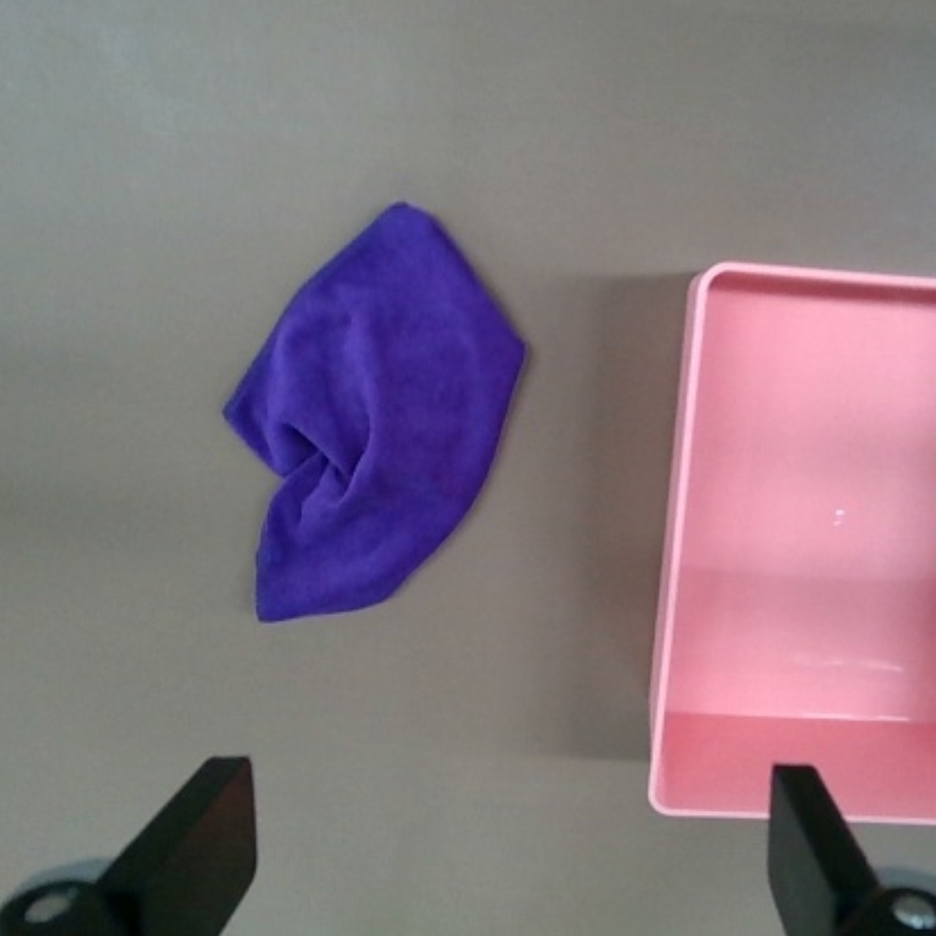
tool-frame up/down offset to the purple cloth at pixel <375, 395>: Up 5.7 cm
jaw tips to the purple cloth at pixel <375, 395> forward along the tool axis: 37.3 cm
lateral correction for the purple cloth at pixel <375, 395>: Left
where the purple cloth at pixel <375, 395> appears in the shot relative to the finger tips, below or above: Above
